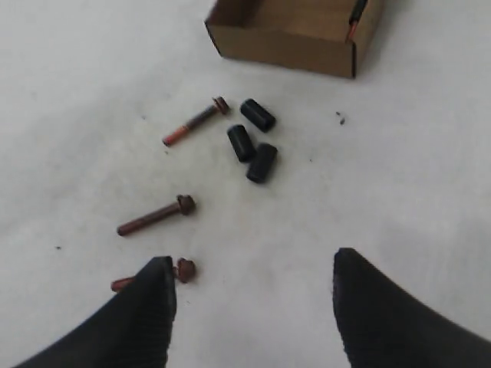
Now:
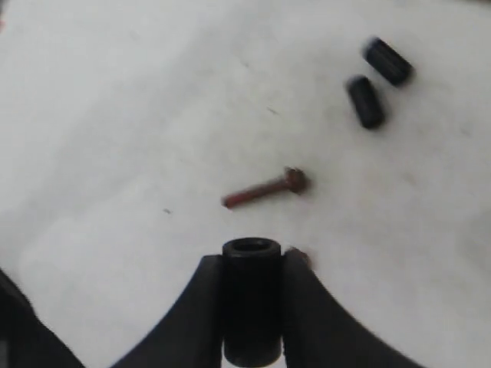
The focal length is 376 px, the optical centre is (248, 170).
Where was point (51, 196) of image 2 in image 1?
out of view
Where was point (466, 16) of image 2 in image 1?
[307, 84]
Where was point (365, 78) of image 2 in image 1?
[242, 126]
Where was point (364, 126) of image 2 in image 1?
[240, 160]
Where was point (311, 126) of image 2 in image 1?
[199, 162]
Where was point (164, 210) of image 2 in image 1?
[56, 247]
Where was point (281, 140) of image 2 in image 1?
[174, 174]
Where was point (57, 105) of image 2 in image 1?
out of view
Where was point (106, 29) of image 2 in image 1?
out of view
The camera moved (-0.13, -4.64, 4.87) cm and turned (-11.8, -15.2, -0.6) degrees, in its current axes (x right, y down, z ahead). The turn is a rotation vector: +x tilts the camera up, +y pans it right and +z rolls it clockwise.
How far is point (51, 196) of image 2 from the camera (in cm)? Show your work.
In image 1: out of view, so can't triangulate
Depth: about 43.6 cm
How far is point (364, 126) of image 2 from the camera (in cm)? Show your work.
In image 1: (240, 160)
Lens distortion: small
Corrected for the turn = (240, 160) rotated by (11.8, 15.2, 0.6) degrees = (344, 79)
Parallax in y = 79 - 126 = -47 px
Pixels from centre = 79 - 170 = -91 px
Depth = (focal length * move down - pixels from centre * move ahead) / parallax = (376 * (-4.64) - (-91) * 4.87) / (-47) = (-1744.64 - (-443.17)) / (-47) = -1301.47 / (-47) = 27.7 cm
